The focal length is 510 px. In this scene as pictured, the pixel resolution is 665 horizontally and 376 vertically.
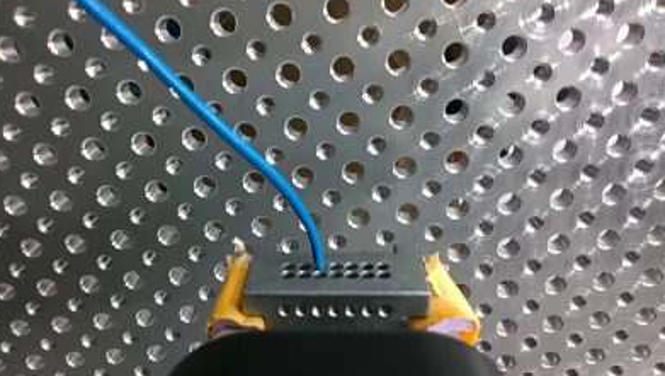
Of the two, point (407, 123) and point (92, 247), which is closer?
point (407, 123)

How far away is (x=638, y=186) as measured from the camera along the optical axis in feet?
0.67

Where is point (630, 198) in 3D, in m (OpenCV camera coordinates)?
(0.118, 0.004, 0.205)

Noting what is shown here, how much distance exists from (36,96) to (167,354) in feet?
0.41

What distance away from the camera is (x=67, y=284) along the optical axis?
0.738 feet

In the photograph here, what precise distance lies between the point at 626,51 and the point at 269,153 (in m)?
0.13

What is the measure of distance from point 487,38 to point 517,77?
0.02 meters

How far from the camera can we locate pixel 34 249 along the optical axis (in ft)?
0.72

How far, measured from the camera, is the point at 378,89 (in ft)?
0.64

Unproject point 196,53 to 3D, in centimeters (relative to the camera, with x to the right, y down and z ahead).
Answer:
(-5.0, -4.9, 18.8)

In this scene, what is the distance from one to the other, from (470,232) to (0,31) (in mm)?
193

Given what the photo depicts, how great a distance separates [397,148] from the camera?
0.20 metres

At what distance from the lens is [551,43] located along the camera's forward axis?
18.4cm

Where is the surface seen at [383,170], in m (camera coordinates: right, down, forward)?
(0.020, -0.007, 0.202)

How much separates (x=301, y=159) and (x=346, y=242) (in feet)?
0.14

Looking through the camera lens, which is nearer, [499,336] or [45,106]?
[45,106]

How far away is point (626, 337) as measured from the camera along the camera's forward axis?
0.23 metres

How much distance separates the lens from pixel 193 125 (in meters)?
0.20

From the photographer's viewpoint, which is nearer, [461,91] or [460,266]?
[461,91]

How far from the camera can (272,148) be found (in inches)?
7.88

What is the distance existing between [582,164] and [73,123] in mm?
196
